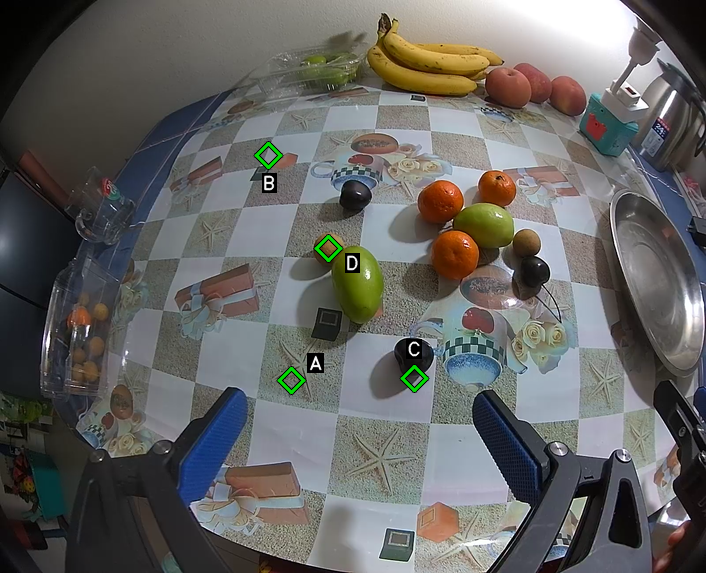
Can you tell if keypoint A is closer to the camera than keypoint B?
Yes
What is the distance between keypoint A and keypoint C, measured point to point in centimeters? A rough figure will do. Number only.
9
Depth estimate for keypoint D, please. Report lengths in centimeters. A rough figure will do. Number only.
20
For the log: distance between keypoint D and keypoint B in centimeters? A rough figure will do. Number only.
19
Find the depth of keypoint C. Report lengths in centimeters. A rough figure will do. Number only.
19
